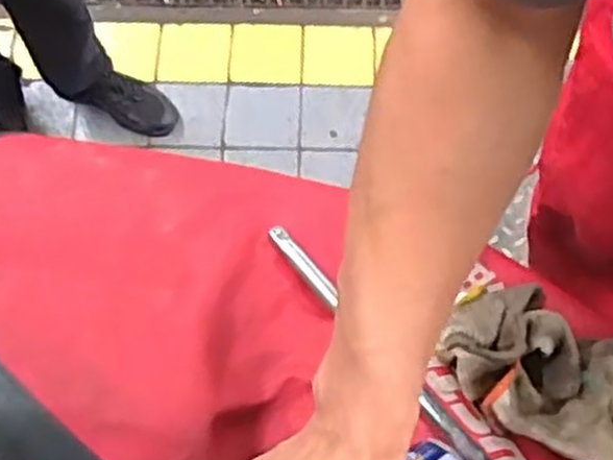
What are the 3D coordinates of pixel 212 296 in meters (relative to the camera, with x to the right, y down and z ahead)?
(-0.070, 0.052, 0.613)

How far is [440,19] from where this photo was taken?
0.40 metres

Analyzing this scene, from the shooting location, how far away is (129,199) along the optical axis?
0.67m

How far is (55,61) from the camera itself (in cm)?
143.2

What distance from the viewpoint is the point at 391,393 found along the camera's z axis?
0.41 metres

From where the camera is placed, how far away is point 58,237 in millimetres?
647

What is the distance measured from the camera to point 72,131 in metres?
1.61

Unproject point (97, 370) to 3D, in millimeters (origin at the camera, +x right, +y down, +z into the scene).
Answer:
(-144, 100, 566)

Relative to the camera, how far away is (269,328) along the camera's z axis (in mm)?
603

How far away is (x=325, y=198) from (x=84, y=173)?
0.658ft

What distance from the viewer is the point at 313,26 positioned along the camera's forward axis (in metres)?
1.75

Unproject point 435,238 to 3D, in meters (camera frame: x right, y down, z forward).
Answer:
(0.065, 0.006, 0.404)

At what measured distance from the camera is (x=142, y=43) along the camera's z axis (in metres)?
1.72

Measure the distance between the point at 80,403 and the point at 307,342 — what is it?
16.5 centimetres
